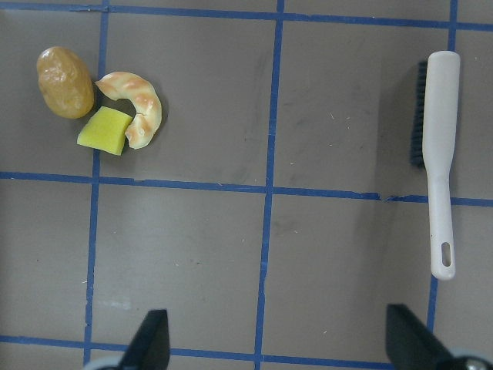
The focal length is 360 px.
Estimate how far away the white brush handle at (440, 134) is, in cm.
43.7
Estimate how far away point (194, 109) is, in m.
0.50
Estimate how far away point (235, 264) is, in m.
0.50
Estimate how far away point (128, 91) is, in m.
0.47
